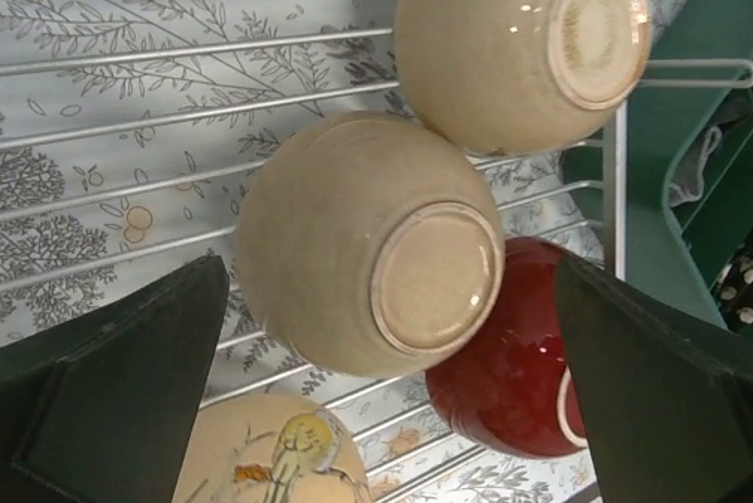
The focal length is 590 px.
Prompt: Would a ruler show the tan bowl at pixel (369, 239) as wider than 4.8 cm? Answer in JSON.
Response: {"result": true}

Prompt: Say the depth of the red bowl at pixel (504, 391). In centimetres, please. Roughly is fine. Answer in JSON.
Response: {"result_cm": 26}

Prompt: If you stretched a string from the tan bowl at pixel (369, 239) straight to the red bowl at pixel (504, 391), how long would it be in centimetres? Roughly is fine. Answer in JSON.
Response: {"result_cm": 11}

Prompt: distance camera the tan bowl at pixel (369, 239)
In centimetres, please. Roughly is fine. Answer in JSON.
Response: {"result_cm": 20}

